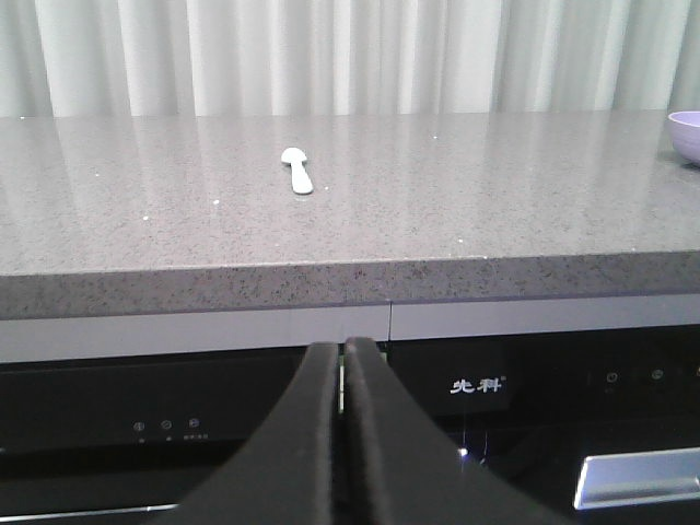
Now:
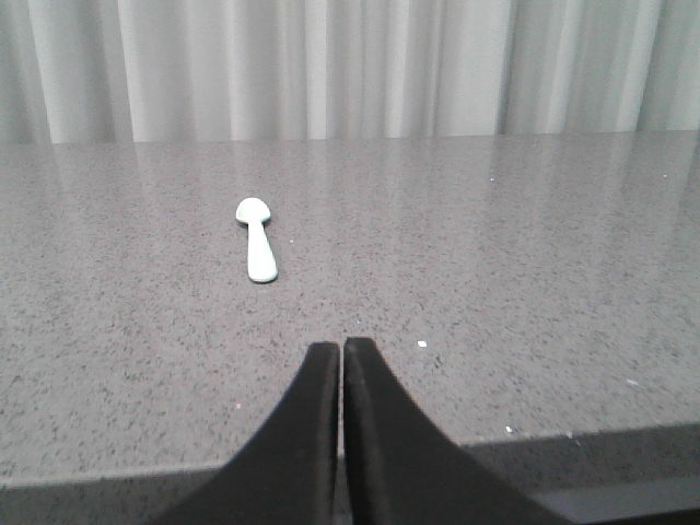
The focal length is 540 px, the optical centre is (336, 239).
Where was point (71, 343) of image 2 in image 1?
[187, 218]
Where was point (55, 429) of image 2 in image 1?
[190, 249]
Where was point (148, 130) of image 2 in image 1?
[207, 108]
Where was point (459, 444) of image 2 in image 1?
[419, 260]
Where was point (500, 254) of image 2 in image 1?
[469, 182]
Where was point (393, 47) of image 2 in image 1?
[404, 39]
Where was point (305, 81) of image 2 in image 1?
[332, 67]
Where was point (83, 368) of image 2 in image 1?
[197, 228]
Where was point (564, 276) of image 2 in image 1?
[511, 193]
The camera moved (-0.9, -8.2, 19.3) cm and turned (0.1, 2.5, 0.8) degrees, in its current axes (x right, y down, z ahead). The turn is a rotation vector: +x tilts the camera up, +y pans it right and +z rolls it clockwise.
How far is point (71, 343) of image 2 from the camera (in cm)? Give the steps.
Same point in image 1: (187, 218)
Lens distortion: small
Corrected for the turn = (187, 218) rotated by (-0.1, -2.5, -0.8) degrees = (161, 221)
Disparity in y = 221 - 343 = -122 px
Pixels from centre = 221 - 239 = -18 px
Depth = (focal length × move down - pixels from centre × move ahead) / disparity = (540 × (-8.2) - (-18) × 19.3) / (-122) = (-4428 - (-347.4)) / (-122) = -4080.6 / (-122) = 33.4 cm
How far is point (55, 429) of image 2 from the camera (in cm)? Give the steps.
Same point in image 1: (190, 249)
Lens distortion: small
Corrected for the turn = (190, 249) rotated by (-0.1, -2.5, -0.8) degrees = (165, 252)
Disparity in y = 252 - 429 = -177 px
Pixels from centre = 252 - 239 = 13 px
Depth = (focal length × move down - pixels from centre × move ahead) / disparity = (540 × (-8.2) - 13 × 19.3) / (-177) = (-4428 - 250.9) / (-177) = -4678.9 / (-177) = 26.4 cm
